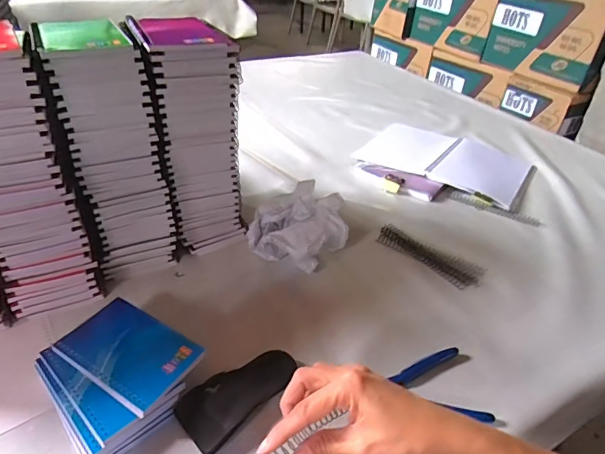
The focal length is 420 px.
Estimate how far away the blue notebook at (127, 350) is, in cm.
41.7
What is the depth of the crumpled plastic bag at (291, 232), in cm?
57.8
